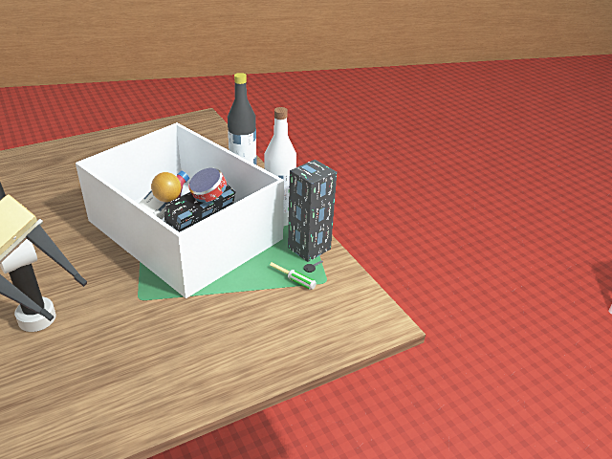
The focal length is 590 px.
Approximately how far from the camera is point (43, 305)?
1169 millimetres

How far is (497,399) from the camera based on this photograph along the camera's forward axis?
76.78 inches

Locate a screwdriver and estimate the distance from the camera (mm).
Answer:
(297, 277), 1297 mm

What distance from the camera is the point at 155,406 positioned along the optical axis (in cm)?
103.8

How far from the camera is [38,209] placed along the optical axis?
59.13 inches

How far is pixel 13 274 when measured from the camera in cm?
109.0

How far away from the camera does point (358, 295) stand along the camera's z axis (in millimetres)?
1290

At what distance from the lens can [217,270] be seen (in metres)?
1.300

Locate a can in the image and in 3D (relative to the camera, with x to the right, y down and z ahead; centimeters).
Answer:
[207,185], at (-22.6, -10.2, 134.2)

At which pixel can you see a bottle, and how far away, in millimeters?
(242, 122), 1526 millimeters

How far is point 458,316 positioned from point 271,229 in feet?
3.712

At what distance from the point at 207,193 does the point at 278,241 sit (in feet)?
0.715

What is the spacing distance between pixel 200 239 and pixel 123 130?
82.2 centimetres

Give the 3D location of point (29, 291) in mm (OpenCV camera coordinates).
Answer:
(-540, 120, 1121)

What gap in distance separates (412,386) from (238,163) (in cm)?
102.1

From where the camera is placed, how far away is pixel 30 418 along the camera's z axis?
100.7 cm

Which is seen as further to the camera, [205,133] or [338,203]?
[338,203]

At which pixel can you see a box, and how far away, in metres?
(311, 209), 1.285 metres

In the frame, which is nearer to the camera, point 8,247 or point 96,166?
point 8,247

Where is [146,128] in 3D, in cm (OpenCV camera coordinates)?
(-51.6, -32.7, 188.0)

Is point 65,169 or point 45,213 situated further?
point 65,169
